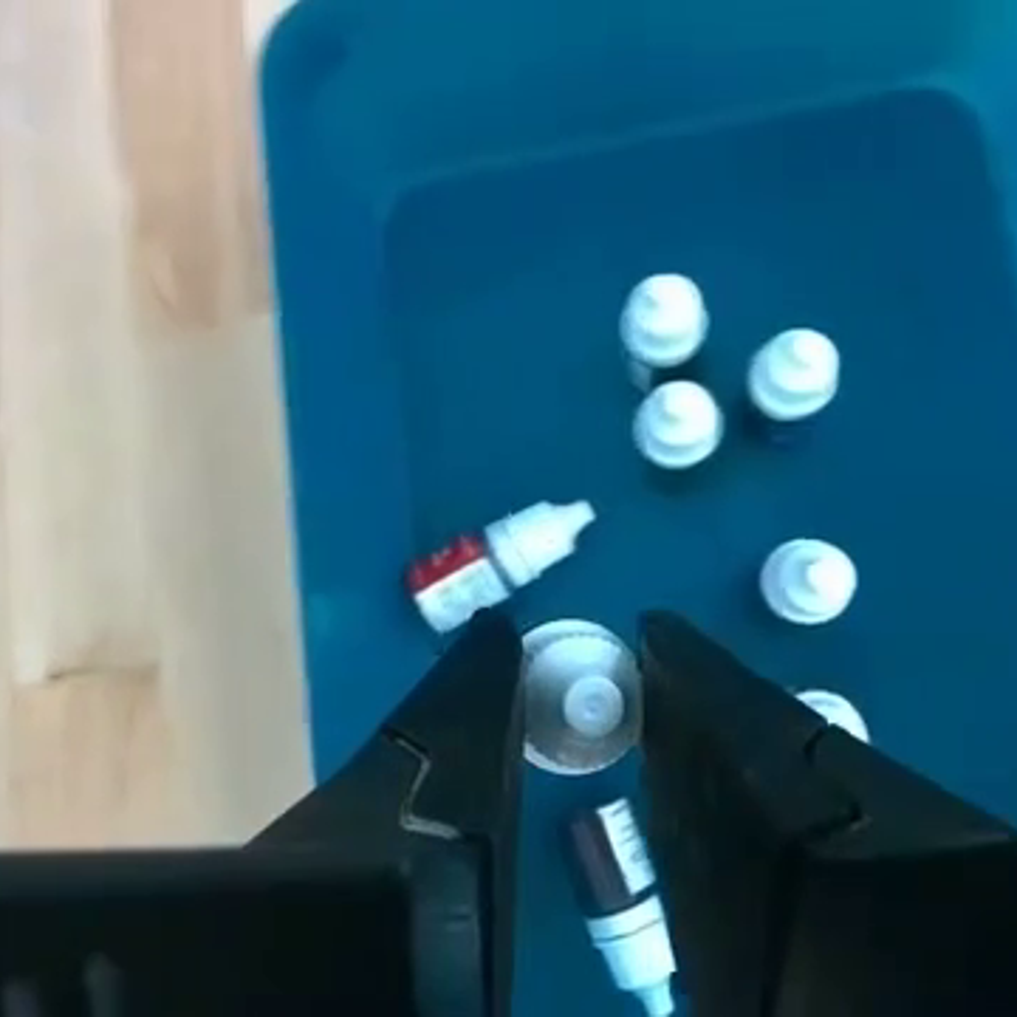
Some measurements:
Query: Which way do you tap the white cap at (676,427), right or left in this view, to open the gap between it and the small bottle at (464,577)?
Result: Right
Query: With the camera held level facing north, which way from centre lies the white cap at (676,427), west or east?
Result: East
